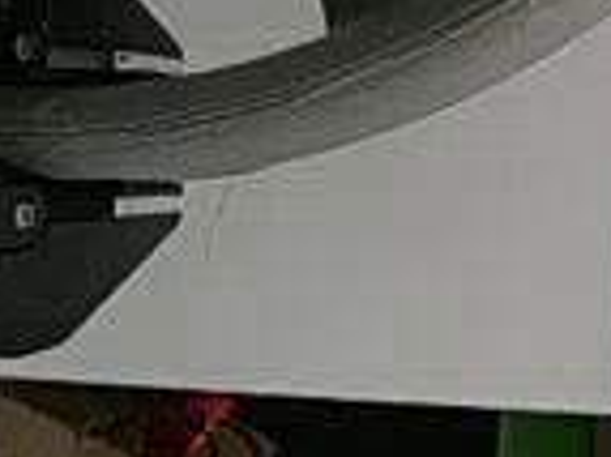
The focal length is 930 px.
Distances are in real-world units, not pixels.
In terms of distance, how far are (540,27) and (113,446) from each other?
787 mm

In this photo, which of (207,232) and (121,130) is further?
(207,232)

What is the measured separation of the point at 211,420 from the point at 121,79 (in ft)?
2.795

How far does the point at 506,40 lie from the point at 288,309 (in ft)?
1.210

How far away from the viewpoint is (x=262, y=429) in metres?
1.411

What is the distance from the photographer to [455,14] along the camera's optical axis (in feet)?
0.383

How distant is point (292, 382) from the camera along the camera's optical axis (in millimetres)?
482

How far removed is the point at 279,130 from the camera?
0.131 m

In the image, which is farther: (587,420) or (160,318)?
(587,420)

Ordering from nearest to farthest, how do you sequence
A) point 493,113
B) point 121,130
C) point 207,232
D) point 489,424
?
point 121,130 → point 493,113 → point 207,232 → point 489,424

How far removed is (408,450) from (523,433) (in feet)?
2.680

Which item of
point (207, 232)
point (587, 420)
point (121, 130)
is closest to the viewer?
point (121, 130)

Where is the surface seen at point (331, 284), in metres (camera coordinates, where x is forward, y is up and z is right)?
(0.474, -0.027, 0.014)

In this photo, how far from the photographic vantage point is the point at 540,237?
44.7 cm

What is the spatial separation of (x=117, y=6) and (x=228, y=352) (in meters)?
0.358

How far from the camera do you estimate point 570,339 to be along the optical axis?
0.446 m

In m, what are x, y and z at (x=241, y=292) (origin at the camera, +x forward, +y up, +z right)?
(0.486, -0.031, -0.029)

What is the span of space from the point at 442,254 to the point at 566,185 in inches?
2.76

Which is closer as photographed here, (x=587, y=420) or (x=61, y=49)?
(x=61, y=49)

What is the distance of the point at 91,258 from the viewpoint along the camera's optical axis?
146mm

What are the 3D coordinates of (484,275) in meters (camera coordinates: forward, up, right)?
(0.455, -0.024, 0.088)

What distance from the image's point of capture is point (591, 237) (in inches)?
17.33

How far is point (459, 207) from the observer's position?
0.456 metres
